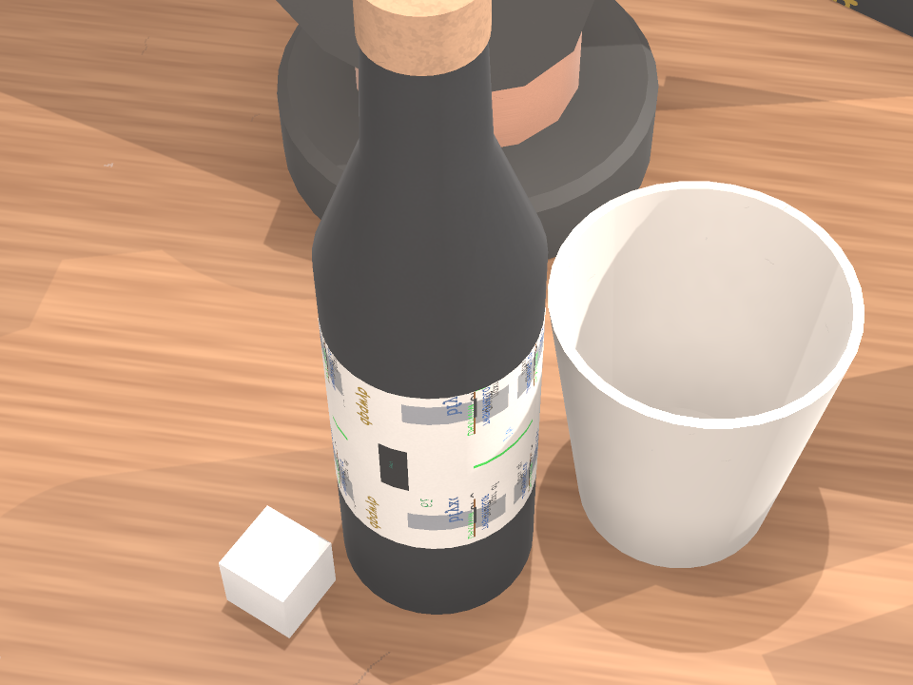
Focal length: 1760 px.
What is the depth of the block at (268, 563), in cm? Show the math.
Real size ≈ 3.2 cm
Opposite edges: (238, 539), (317, 602)
Size in the image = √((317 − 238)² + (602 − 539)²) = 101 px
Depth = focal length × real size / size in the image = 1760 × 3.2 / 101 = 55.8 cm
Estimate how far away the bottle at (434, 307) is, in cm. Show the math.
Real size ≈ 5.8 cm
Opposite edges: (317, 307), (545, 307)
Size in the image = 545 − 317 = 228 px
Depth = focal length × real size / size in the image = 1760 × 5.8 / 228 = 44.8 cm
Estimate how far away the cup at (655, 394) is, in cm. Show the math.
Real size ≈ 11.7 cm
Opposite edges: (587, 517), (767, 195)
Size in the image = √((767 − 587)² + (517 − 195)²) = 369 px
Depth = focal length × real size / size in the image = 1760 × 11.7 / 369 = 55.8 cm
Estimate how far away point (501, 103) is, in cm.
59.2
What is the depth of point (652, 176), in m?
0.647
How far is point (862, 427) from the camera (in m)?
0.580
